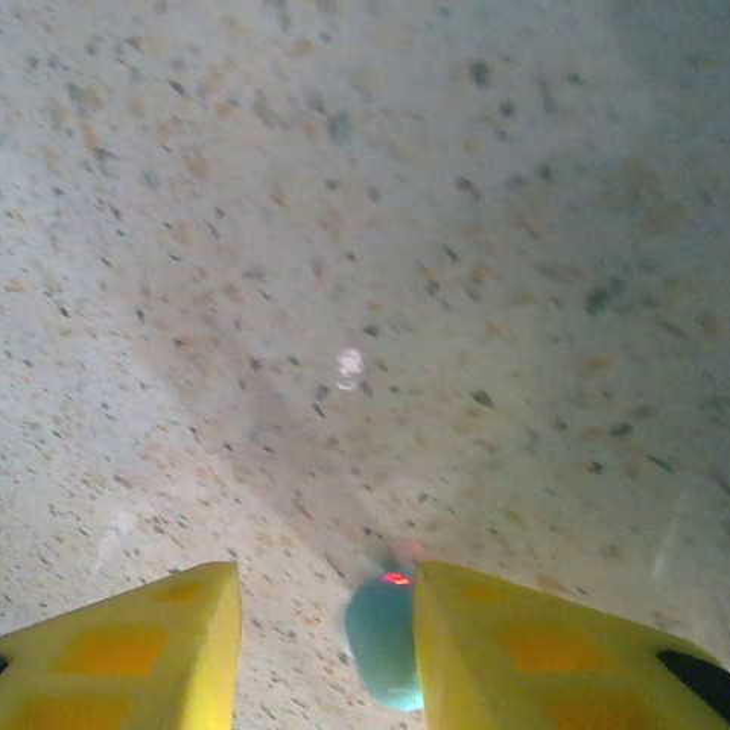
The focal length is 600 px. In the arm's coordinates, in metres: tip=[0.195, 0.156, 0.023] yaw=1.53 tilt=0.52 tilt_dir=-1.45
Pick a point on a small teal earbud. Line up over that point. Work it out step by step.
Small teal earbud: pixel (379, 653)
Where the gripper would land: (370, 525)
Offset right in the picture ~ 0.006 m
Offset up in the picture ~ -0.026 m
Picture right, in the arm's axes = (cos(yaw), sin(yaw)) = (cos(1.53), sin(1.53)) = (0.041, 0.999)
Picture up, in the arm's axes = (-sin(yaw), cos(yaw)) = (-0.999, 0.041)
Move = offset right * picture right + offset up * picture up = 0.006 * (0.041, 0.999) + (-0.026) * (-0.999, 0.041) = (0.026, 0.005) m
Goal = tip + move = (0.195, 0.156) + (0.026, 0.005) = (0.221, 0.161) m
Distance to move = sqrt(0.026**2 + 0.005**2) = 0.026 m
Lined up before moving (within 0.02 m)? 0.026 >= 0.02, so no
